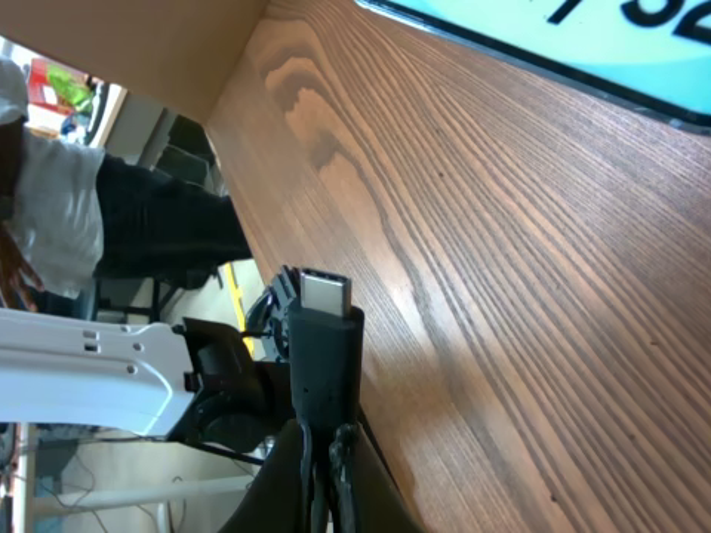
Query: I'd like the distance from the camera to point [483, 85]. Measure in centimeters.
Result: 38.8 centimeters
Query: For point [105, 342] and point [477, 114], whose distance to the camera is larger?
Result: point [477, 114]
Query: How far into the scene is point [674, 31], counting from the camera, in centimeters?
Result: 5.5 centimeters
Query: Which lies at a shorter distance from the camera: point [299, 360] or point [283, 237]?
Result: point [299, 360]
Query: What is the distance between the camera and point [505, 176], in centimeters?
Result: 36.0 centimeters
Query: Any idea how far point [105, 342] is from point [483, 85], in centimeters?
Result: 33.6 centimeters
